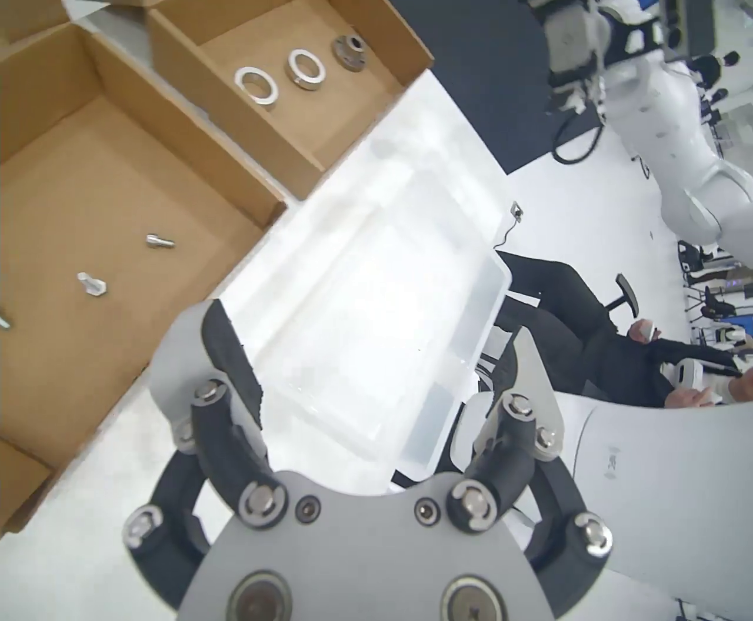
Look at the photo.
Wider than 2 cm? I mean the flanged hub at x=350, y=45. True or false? True.
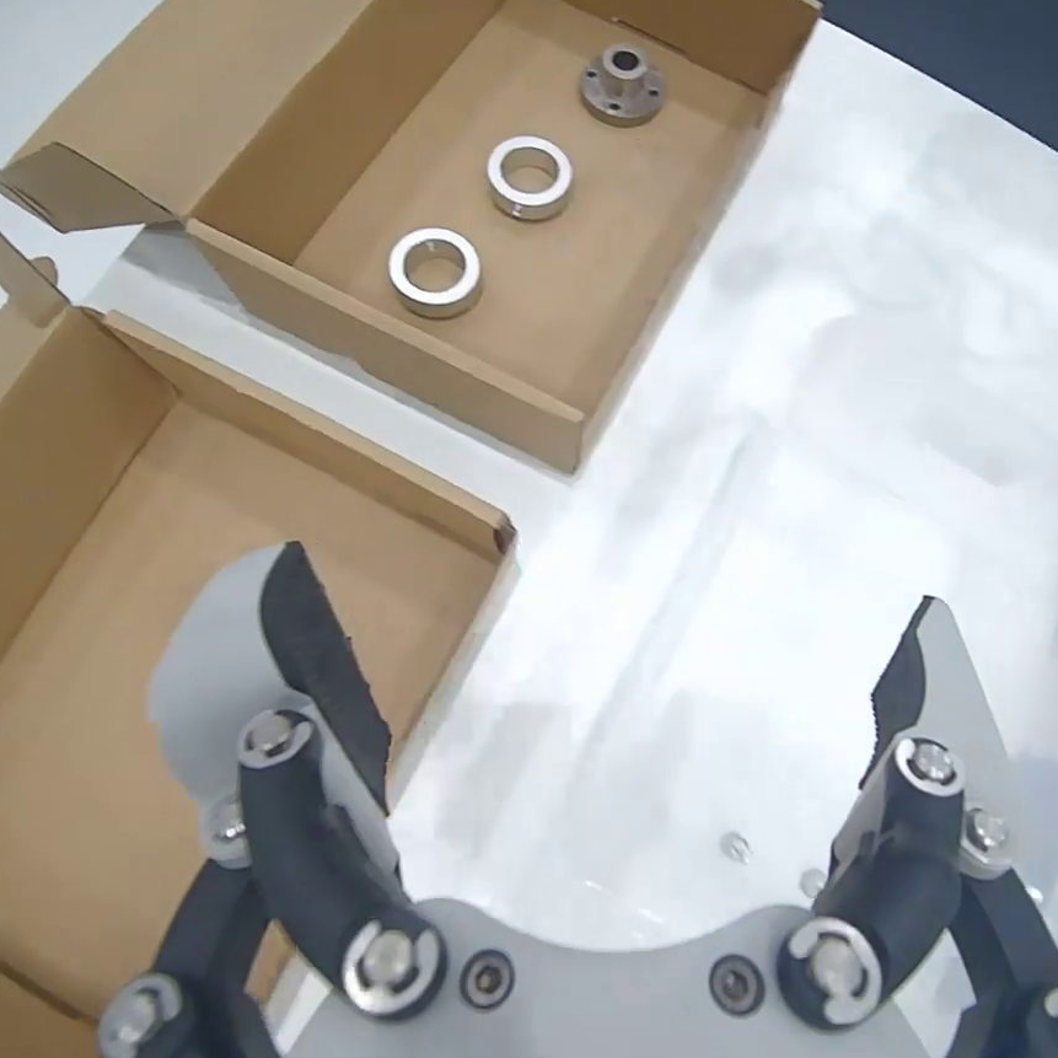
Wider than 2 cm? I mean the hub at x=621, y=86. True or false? True.
